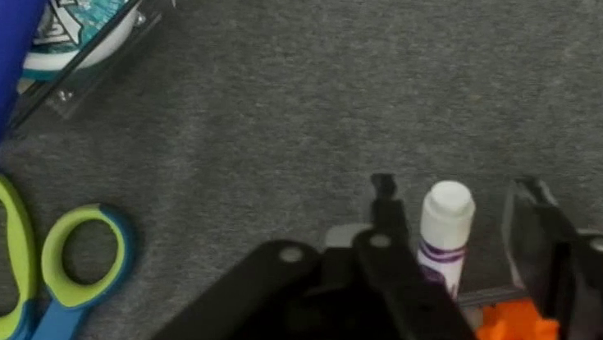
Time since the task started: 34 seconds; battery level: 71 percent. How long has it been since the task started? 34 seconds.
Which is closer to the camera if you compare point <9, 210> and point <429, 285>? point <429, 285>
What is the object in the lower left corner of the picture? It is a pair of scissors with green and blue handles.
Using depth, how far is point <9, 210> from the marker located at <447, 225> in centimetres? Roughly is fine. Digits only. 21
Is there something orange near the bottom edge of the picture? Yes, there is.
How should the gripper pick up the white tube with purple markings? Close the jaws gently around its sides and lift it straight without tilting it.
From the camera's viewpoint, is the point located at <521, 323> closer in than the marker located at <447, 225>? no
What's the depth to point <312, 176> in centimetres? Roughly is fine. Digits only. 31
